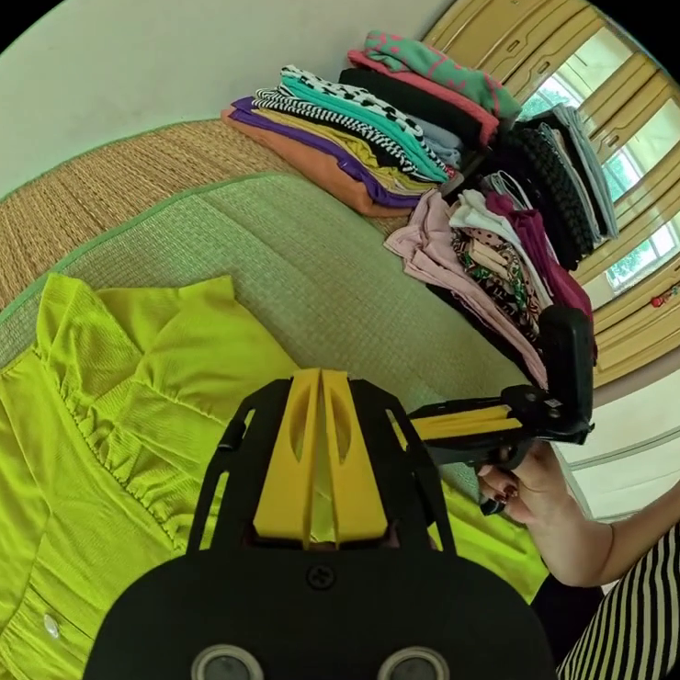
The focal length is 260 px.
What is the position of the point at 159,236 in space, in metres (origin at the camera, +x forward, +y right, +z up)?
(0.235, -0.196, 0.123)

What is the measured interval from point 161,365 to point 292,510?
15.6cm

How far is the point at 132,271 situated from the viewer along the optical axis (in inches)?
7.95

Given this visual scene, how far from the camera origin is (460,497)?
0.750 ft

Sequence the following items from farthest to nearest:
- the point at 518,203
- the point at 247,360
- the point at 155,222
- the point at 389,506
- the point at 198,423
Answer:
the point at 518,203 → the point at 155,222 → the point at 247,360 → the point at 198,423 → the point at 389,506

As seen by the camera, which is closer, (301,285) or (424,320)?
(301,285)

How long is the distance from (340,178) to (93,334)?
399 millimetres

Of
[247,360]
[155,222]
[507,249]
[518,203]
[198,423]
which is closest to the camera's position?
[198,423]

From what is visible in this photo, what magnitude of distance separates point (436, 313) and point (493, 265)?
12.7 cm

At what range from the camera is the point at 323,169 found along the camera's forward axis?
0.393 metres

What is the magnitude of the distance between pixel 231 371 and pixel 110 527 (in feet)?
0.491

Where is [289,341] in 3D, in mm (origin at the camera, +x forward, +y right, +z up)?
(242, -48, -1)

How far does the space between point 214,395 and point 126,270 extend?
0.549 ft

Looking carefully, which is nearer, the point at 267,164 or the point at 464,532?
the point at 464,532

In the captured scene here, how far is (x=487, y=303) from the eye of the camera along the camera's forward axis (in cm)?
39.1

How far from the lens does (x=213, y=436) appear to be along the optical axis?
0.158 metres

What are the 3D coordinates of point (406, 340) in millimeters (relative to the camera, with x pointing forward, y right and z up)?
(318, 83, 1)

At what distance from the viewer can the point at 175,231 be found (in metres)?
0.248

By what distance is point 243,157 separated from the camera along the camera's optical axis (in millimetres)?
388

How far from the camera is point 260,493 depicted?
2.46 inches

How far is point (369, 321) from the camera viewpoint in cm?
30.4

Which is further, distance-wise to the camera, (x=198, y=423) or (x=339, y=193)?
(x=339, y=193)

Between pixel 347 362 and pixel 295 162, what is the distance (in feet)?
1.281
